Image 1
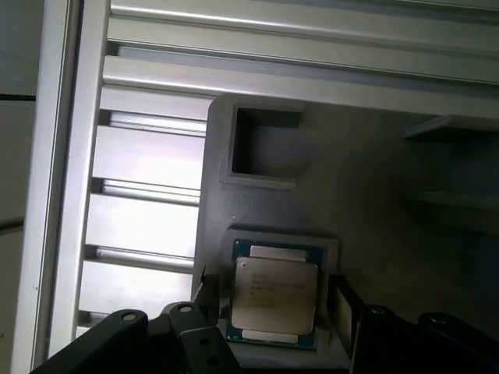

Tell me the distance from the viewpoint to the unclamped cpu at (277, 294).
~15.5 cm
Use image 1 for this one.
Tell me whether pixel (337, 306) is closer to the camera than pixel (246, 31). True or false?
true
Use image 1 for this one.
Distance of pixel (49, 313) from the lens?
~18.2 cm
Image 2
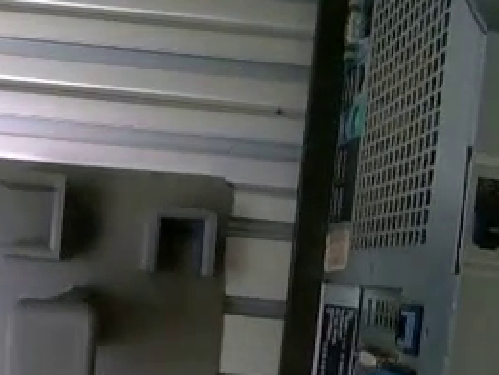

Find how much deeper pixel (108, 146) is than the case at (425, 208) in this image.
~12.8 cm
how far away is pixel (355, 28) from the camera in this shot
~36.6 cm
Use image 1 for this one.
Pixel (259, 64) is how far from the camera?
~17.4 cm
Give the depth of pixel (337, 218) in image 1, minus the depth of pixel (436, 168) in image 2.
-8.4 cm
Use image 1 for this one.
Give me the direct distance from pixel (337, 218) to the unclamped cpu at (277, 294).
~5.2 cm
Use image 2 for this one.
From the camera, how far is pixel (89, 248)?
~37.0 cm
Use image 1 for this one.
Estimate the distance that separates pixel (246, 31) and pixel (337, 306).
~15.2 cm
